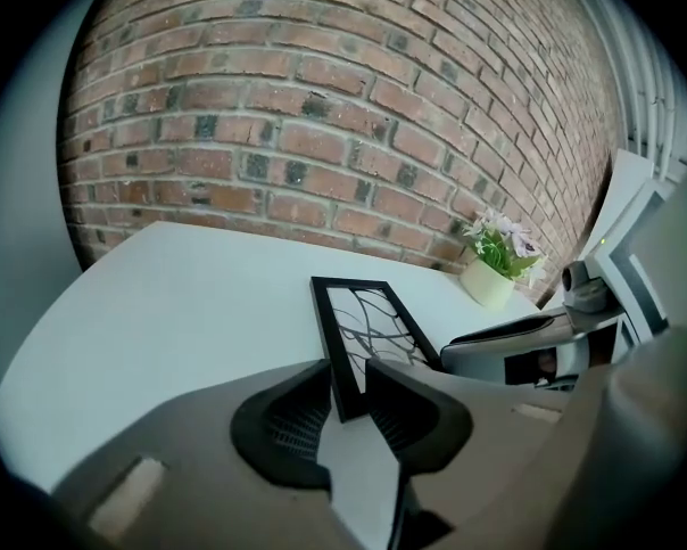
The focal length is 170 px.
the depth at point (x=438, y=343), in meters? about 0.190 m
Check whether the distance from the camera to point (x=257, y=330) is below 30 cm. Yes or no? yes
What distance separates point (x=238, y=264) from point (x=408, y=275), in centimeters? about 28.9 cm
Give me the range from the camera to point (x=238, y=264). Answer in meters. about 0.201 m
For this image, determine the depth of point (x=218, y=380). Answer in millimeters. about 94 mm
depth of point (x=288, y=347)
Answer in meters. about 0.135 m
